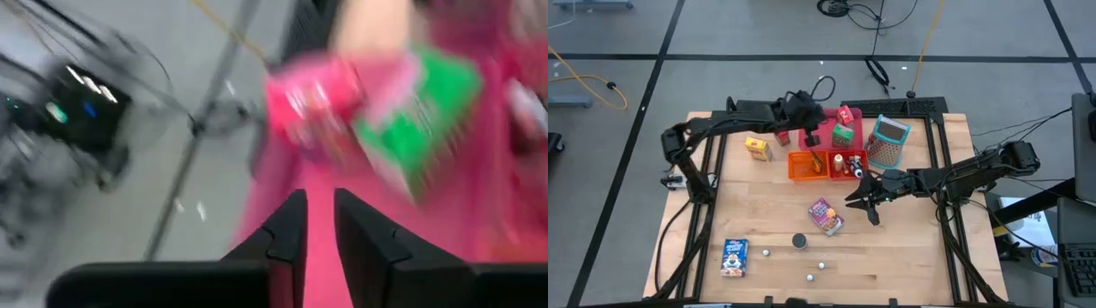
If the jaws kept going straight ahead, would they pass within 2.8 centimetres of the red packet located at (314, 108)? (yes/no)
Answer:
yes
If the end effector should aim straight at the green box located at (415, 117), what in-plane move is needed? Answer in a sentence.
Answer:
I'd say 7.0 centimetres right and 0.9 centimetres up.
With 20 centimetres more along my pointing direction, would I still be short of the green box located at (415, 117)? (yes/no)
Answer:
no
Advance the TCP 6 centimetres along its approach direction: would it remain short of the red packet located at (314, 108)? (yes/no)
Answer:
yes
